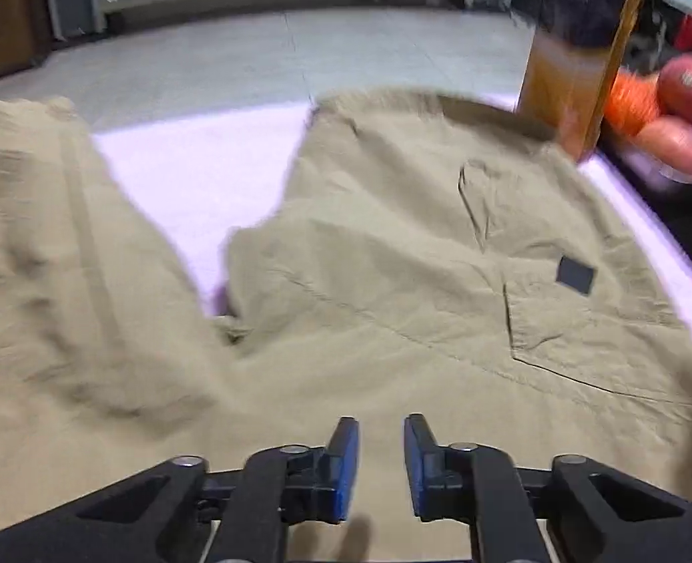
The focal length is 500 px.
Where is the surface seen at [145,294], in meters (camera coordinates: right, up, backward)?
(-0.106, -0.006, -0.248)

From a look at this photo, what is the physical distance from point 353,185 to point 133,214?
16.0cm

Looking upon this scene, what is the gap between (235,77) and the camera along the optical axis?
57.93 inches

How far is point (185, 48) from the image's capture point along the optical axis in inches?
66.11

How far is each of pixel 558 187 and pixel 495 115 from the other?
101 mm

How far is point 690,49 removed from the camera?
203.0 cm

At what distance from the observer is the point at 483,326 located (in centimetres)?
27.3

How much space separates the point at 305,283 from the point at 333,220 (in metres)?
0.056

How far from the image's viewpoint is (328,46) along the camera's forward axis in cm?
166.3

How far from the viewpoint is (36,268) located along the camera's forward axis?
0.258m

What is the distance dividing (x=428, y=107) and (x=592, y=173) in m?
0.176

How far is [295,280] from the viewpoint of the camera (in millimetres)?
284

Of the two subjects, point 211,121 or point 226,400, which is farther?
point 211,121

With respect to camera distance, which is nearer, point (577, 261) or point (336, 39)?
point (577, 261)

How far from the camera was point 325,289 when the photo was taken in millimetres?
278

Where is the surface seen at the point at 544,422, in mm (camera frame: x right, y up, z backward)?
(103, -73, -238)

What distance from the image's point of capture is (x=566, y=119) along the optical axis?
42.4 cm

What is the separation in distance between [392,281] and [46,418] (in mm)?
206

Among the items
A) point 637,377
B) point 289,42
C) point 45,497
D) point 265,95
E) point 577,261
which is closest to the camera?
point 45,497

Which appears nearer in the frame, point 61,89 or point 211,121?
point 211,121

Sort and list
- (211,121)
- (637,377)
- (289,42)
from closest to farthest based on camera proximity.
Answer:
(637,377) < (211,121) < (289,42)

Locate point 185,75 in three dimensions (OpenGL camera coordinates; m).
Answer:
(-0.539, 0.687, -1.497)

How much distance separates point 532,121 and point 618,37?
11.9cm
